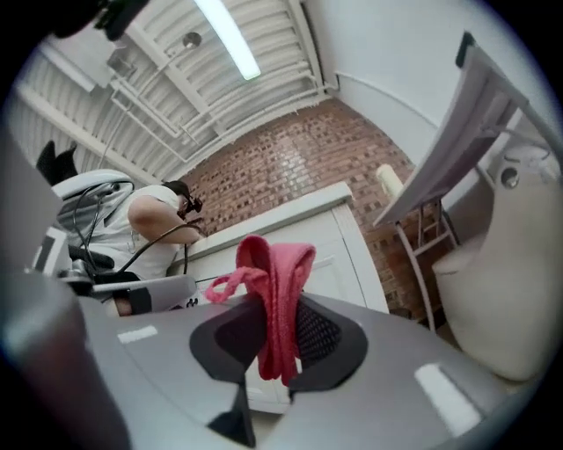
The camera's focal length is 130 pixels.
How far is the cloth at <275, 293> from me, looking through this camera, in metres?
0.091m
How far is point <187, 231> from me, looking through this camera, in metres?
0.432m
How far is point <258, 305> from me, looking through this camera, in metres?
0.083m
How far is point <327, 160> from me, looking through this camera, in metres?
1.036m
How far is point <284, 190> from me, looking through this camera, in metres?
1.058m
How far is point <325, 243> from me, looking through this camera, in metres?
0.351m
